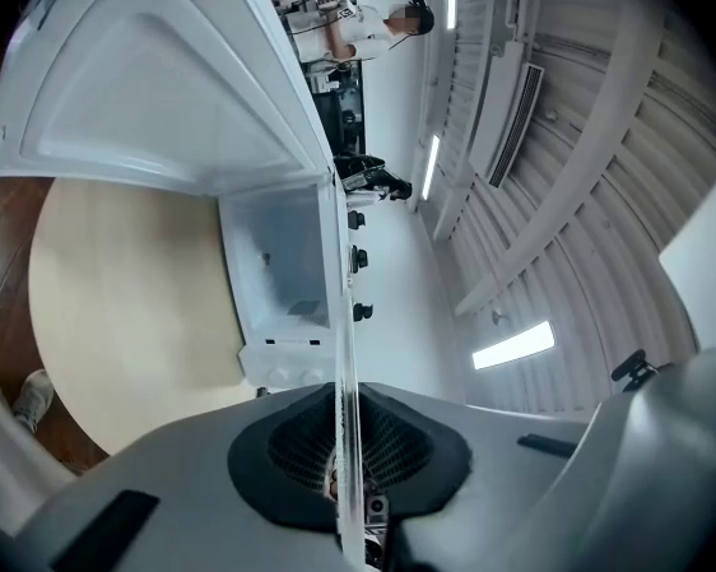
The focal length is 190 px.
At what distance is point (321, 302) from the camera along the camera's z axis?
1.798 ft

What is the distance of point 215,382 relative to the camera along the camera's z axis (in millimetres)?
307

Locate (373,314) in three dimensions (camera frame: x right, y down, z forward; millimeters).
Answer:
(279, 486, 3324)

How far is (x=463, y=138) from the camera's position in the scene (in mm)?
2652

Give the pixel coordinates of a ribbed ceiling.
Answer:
(598, 156)

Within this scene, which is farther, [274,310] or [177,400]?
[274,310]

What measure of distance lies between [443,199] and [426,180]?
68.3 cm

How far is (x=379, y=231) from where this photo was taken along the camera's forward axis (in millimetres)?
4225

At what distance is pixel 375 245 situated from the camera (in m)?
4.04

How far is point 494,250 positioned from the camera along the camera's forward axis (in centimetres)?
252.6

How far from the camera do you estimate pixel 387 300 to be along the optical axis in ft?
11.29

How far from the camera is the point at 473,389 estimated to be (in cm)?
262.0

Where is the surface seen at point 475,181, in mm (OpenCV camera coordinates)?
(1960, -1719, 2733)

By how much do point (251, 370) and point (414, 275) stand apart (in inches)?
140.28

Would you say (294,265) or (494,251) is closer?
(294,265)

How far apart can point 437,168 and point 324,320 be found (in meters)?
4.43

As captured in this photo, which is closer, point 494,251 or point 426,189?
point 494,251

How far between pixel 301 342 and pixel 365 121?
14.587 feet
